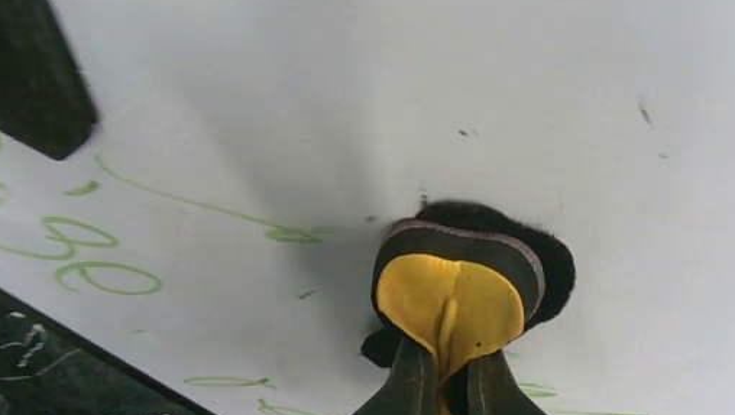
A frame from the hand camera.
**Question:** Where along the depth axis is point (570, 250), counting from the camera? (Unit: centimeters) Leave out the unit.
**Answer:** 13

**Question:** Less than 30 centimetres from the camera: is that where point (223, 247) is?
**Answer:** Yes

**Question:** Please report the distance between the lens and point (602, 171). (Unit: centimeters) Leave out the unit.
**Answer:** 12

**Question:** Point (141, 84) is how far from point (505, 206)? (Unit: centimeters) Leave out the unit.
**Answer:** 7

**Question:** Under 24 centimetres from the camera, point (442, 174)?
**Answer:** Yes

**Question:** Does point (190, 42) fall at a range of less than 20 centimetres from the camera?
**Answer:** Yes

